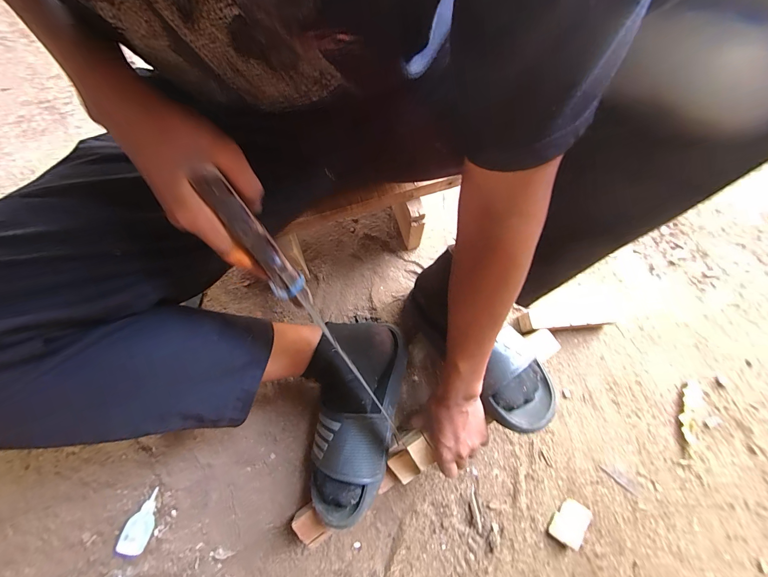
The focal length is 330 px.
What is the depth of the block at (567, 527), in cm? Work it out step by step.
Edges: (581, 504), (560, 542)
Physical size ≈ 6.5 cm
Size in the image = sqrt((581 - 560)^2 + (542 - 504)^2) = 43 px
Depth = focal length * physical size / size in the image = 330 * 6.5 / 43 = 49.9 cm
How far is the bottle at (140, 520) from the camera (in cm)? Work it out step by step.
Edges: (159, 487), (123, 556)
Physical size ≈ 11.2 cm
Size in the image = sqrt((159 - 123)^2 + (556 - 487)^2) = 78 px
Depth = focal length * physical size / size in the image = 330 * 11.2 / 78 = 47.4 cm
